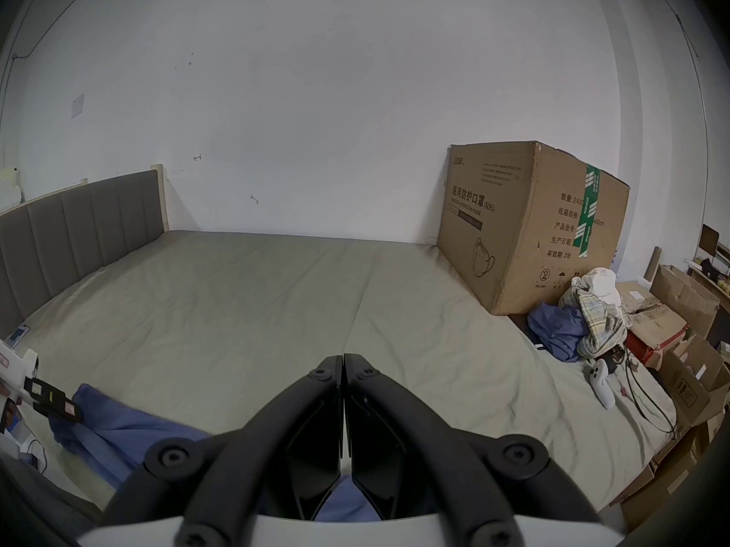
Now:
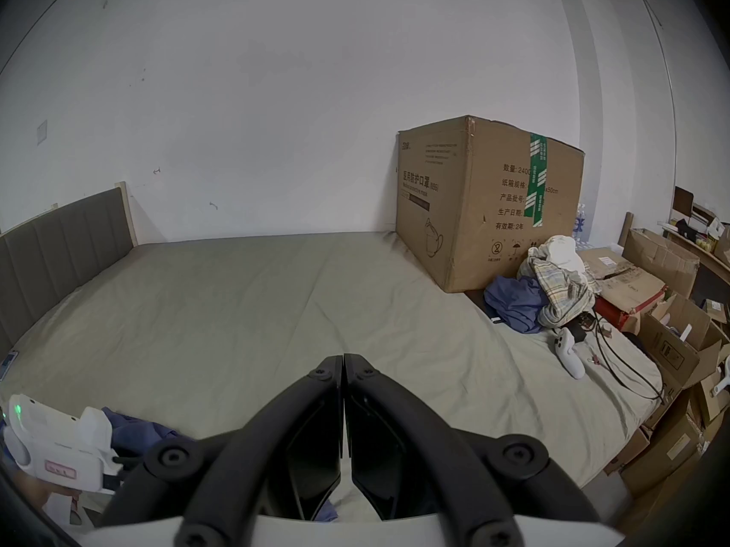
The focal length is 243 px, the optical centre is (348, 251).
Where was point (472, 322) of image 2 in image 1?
[519, 347]
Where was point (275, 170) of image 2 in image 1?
[323, 170]
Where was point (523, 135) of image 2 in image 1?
[581, 165]
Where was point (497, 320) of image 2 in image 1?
[540, 347]
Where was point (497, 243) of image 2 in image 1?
[545, 270]
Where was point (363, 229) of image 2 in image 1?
[405, 241]
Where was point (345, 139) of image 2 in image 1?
[397, 147]
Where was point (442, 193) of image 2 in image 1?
[499, 214]
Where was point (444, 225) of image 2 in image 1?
[497, 247]
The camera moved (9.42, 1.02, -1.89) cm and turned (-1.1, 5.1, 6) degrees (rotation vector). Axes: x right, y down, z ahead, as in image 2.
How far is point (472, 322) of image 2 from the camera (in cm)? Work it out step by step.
Same point in image 1: (519, 347)
Lens distortion: too large to triangulate
Depth: about 54.3 cm
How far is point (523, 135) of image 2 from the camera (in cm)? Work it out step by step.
Same point in image 1: (581, 165)
Lens distortion: too large to triangulate
Depth: about 51.2 cm
